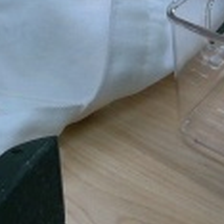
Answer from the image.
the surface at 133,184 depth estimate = 214 mm
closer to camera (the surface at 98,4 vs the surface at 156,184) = The surface at 156,184
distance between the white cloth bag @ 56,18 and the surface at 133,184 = 128 mm
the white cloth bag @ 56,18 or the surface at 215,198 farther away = The white cloth bag @ 56,18
